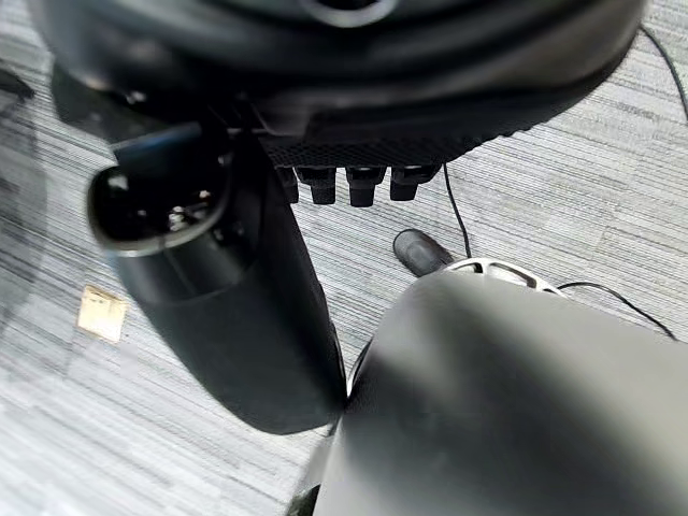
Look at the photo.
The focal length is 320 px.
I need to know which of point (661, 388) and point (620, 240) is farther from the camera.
point (620, 240)
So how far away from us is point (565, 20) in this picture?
5 centimetres
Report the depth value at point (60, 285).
78 centimetres
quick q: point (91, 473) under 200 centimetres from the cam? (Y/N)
Y
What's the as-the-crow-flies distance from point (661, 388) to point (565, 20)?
8 centimetres
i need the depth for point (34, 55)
72 centimetres
